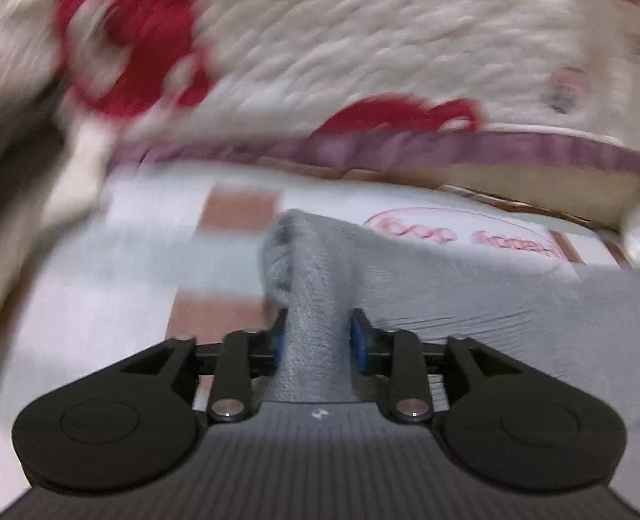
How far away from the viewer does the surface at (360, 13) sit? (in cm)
22.6
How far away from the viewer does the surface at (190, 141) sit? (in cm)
30.8
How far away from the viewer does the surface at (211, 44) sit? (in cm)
23.8
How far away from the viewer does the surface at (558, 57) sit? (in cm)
23.2
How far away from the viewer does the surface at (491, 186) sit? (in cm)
36.3
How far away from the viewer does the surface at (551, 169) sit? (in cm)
33.5
